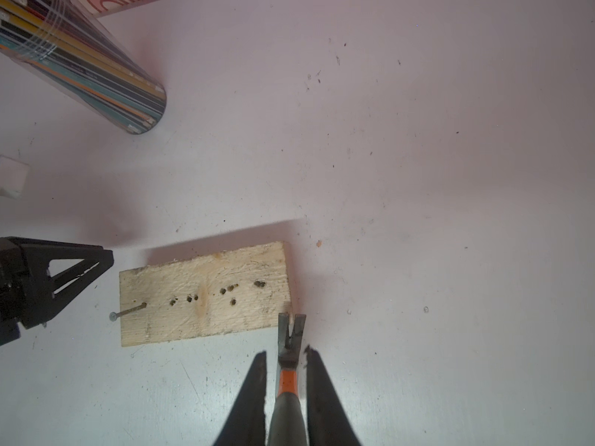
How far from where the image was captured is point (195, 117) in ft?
1.141

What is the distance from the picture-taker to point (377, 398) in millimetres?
259

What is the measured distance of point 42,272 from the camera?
226mm

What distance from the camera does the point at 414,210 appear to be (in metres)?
0.280

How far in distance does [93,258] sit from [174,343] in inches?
5.20

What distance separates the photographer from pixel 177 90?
1.183 feet

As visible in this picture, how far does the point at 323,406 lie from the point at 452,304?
0.810ft

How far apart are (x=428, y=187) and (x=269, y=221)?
185mm

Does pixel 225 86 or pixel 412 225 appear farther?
pixel 225 86

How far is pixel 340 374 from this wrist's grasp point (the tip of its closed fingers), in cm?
20.5

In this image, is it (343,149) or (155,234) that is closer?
(343,149)

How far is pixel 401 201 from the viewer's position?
0.284 meters

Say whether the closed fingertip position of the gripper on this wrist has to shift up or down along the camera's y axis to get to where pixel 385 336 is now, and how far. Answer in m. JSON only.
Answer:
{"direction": "down", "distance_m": 0.061}

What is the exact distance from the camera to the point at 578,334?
0.785 ft

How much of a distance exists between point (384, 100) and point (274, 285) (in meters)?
0.241

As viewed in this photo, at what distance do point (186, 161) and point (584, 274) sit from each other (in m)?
0.451

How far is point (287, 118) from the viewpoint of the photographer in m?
0.323

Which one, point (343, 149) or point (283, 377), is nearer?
point (283, 377)

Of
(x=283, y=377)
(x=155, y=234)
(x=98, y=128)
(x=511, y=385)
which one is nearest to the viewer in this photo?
(x=283, y=377)

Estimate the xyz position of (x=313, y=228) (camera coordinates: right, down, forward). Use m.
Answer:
(0.018, 0.005, 0.296)

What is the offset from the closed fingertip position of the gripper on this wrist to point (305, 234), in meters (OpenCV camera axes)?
(0.012, -0.038, 0.201)

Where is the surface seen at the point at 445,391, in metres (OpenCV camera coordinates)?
(0.145, 0.154, 0.250)

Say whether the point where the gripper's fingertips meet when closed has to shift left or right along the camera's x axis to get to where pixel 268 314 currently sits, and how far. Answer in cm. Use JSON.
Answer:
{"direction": "left", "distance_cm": 2.7}

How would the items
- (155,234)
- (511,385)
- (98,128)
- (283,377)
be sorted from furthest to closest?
1. (98,128)
2. (155,234)
3. (511,385)
4. (283,377)

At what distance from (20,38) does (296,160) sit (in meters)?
0.274

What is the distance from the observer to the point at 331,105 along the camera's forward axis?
31.6 centimetres

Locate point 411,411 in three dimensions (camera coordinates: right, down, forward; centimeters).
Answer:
(11.3, 17.5, 25.2)
